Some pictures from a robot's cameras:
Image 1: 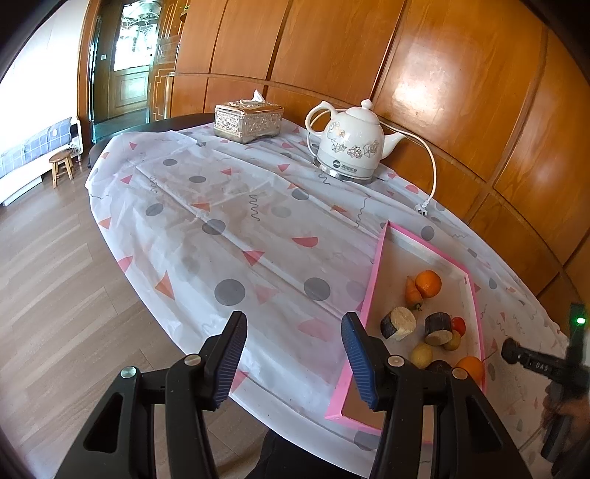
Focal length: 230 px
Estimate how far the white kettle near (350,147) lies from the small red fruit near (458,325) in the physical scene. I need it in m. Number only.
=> 0.396
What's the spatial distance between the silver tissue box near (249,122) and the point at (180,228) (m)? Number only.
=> 0.384
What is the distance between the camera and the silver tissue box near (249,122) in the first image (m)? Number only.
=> 0.494
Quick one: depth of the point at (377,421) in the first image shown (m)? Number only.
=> 0.154
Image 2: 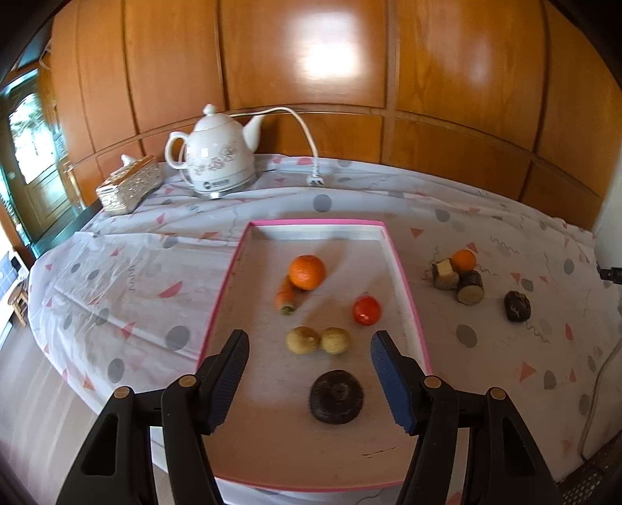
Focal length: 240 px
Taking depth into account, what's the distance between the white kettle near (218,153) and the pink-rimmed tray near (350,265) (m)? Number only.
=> 0.336
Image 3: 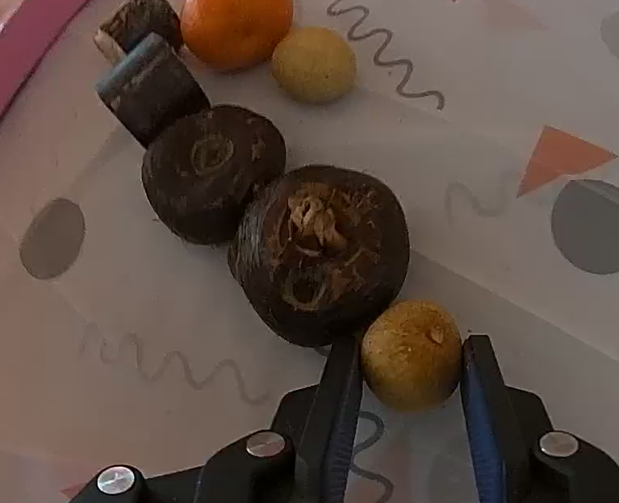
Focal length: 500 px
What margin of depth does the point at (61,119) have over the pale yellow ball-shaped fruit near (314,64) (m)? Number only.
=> 0.042
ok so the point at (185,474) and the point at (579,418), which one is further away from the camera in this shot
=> point at (579,418)
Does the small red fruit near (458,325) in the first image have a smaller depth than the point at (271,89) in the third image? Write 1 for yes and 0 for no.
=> 0
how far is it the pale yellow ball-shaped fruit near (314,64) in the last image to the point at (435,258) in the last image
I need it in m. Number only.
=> 0.072
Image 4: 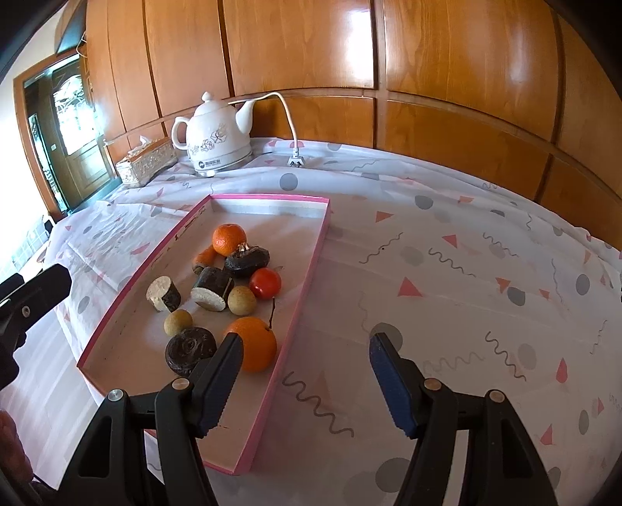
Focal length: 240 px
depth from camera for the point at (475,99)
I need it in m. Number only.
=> 0.270
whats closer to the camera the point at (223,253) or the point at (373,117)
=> point at (223,253)
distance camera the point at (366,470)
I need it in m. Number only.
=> 0.116
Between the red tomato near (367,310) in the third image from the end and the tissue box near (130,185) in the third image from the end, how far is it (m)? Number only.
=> 0.613
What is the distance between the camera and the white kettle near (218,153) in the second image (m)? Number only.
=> 0.401
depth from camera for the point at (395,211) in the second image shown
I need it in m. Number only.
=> 0.389
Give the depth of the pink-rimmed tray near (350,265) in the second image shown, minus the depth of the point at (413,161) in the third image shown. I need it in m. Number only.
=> 0.142
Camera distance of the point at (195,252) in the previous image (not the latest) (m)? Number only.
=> 0.156
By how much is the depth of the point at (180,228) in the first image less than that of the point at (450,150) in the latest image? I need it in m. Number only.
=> 0.108
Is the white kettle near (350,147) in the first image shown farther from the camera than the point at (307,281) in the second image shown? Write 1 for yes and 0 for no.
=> 1
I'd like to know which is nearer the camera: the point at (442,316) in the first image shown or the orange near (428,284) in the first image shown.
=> point at (442,316) in the first image shown
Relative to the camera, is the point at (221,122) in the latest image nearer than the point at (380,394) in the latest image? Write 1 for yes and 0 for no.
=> 0
